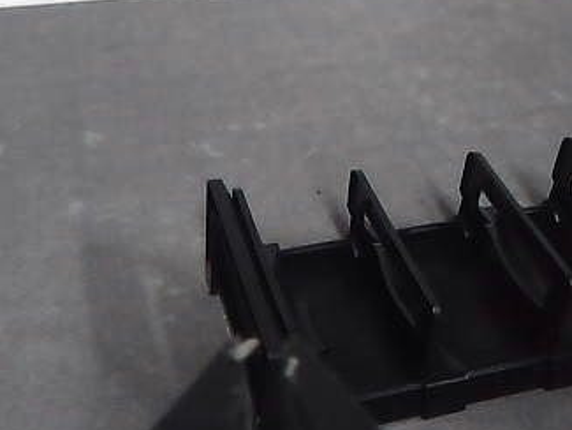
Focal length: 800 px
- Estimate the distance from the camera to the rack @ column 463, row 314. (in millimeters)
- about 449 mm
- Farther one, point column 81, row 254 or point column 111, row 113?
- point column 111, row 113
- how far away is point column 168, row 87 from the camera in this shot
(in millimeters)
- about 612 mm
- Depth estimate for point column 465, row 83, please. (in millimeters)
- about 638 mm
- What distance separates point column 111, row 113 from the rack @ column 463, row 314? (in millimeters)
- about 294 mm
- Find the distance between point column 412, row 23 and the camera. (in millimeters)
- about 703 mm
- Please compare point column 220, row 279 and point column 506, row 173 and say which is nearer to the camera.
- point column 220, row 279
